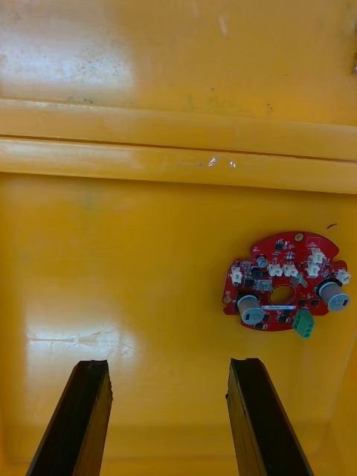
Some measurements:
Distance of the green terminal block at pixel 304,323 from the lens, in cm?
About 22.3 cm from the camera.
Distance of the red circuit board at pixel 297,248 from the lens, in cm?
About 20.6 cm from the camera.
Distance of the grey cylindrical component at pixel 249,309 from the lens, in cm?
About 20.6 cm from the camera.
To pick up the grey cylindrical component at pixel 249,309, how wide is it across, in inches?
About 0.6 in across.
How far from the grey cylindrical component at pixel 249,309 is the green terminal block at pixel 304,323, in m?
That's roughly 0.053 m.
